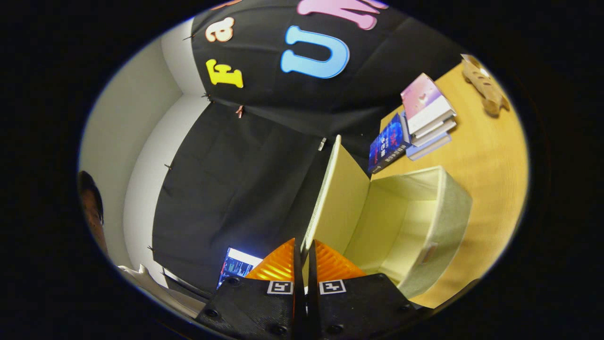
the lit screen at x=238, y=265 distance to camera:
728 millimeters
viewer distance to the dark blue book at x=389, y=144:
496 millimeters
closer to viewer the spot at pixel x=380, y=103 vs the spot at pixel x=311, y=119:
The spot at pixel x=380, y=103
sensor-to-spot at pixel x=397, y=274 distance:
262 millimeters
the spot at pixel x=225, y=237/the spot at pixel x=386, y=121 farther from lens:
The spot at pixel x=225, y=237
